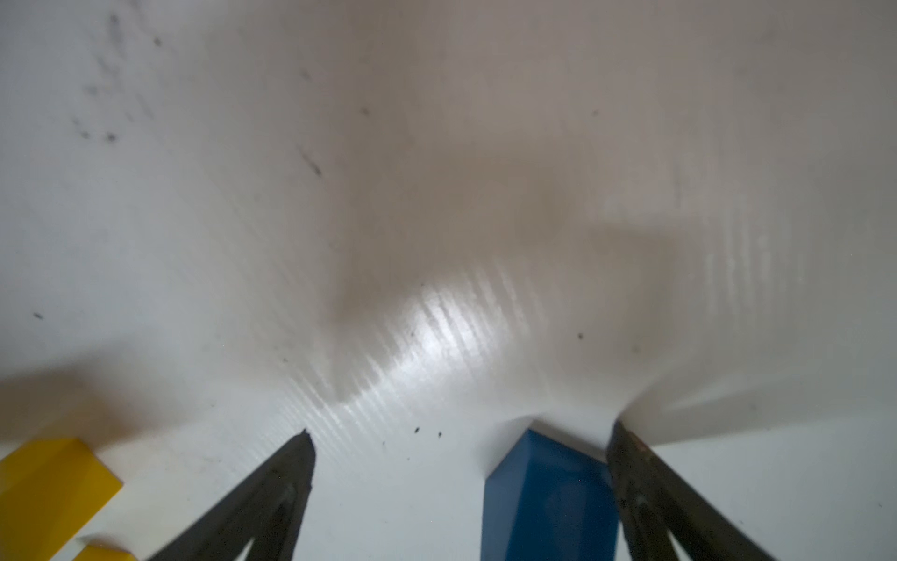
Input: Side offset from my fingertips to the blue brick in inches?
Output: For the blue brick: 1.1 in to the right.
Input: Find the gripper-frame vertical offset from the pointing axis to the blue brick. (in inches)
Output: Offset is 0.2 in down.
